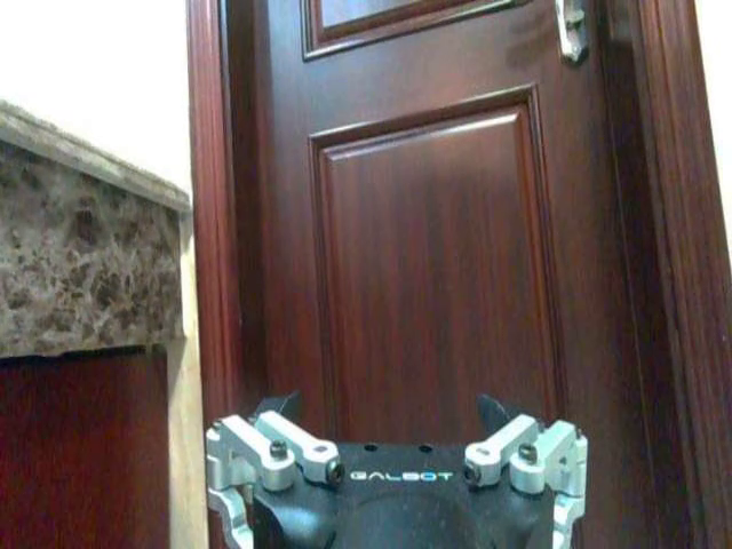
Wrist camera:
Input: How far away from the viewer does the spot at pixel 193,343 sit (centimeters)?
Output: roughly 67.4 cm
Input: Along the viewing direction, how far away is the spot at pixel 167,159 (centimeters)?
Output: roughly 72.6 cm
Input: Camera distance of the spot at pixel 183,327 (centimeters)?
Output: roughly 67.2 cm
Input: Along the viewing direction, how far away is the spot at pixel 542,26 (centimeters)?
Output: roughly 69.7 cm
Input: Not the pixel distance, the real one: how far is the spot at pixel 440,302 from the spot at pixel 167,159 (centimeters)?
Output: roughly 57.2 cm
